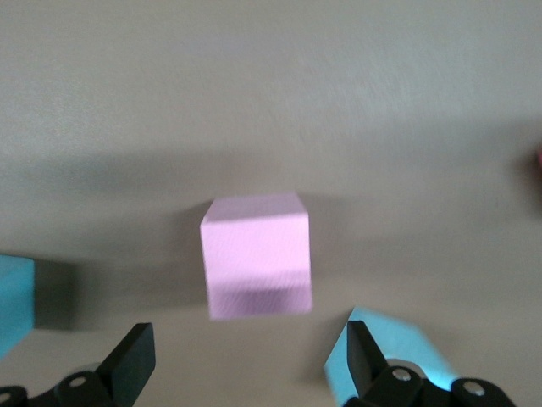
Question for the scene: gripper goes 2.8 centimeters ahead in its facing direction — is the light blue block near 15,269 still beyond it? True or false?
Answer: True.
